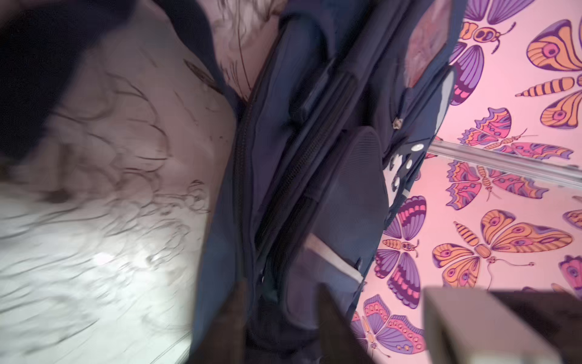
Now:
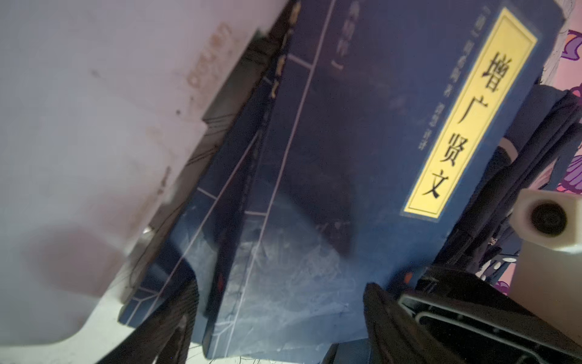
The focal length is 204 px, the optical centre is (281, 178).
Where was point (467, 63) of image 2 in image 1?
out of view
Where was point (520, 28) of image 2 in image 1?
out of view
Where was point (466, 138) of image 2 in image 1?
out of view
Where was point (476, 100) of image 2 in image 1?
out of view
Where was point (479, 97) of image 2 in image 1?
out of view
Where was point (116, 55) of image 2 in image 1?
out of view
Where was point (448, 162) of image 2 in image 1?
out of view
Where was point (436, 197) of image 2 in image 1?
out of view
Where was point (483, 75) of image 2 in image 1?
out of view
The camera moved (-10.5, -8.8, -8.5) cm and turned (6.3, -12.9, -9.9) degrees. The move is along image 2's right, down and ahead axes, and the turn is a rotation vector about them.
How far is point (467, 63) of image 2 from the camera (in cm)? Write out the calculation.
Match in image 1: out of view, so can't triangulate
Depth by eye ≈ 8.2 cm
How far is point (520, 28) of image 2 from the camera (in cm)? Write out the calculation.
Match in image 1: out of view, so can't triangulate
Depth by eye ≈ 8.6 cm
